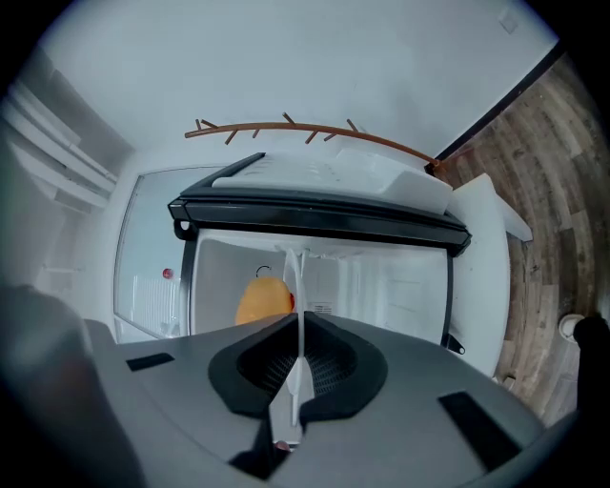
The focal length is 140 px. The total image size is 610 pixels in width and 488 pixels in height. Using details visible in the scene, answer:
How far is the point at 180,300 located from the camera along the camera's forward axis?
0.523 feet

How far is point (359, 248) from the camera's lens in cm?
19.3

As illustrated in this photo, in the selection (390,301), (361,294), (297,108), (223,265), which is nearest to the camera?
(223,265)

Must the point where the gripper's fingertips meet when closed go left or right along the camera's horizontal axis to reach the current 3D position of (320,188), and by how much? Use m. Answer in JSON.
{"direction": "right", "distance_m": 0.027}

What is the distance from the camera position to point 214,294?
0.682 ft

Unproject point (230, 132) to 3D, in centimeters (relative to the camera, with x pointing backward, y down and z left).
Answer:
(-72.9, -69.0, 47.0)

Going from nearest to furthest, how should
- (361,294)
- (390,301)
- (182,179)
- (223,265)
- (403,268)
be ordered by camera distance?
(223,265)
(403,268)
(390,301)
(361,294)
(182,179)

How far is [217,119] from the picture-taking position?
2.135ft

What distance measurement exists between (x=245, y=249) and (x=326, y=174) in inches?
8.80

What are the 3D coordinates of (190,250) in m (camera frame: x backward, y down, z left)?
(-0.173, 0.013, 0.161)

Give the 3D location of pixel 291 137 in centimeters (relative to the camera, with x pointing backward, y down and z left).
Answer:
(-74.3, -61.3, 7.7)

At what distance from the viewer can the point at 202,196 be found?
0.471 feet

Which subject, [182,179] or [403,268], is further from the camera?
[182,179]

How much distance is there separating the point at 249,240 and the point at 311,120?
2.893 ft

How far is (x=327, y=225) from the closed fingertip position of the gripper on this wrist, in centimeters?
9.5

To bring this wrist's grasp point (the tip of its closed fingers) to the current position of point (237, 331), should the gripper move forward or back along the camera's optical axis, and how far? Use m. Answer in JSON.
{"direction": "back", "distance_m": 0.033}

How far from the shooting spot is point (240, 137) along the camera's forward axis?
737 millimetres

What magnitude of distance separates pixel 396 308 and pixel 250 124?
909 millimetres

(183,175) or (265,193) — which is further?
(183,175)

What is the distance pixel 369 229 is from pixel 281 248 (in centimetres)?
12.6

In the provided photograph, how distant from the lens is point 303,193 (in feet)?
0.518

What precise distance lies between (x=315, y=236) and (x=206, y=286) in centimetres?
17.7

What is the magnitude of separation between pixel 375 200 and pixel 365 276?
0.277m

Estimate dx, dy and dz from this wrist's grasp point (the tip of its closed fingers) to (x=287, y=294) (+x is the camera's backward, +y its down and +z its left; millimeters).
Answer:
(-29, -1, 9)

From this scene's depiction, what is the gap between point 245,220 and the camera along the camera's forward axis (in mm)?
159

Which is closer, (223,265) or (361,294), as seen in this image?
(223,265)

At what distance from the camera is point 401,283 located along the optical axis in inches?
11.57
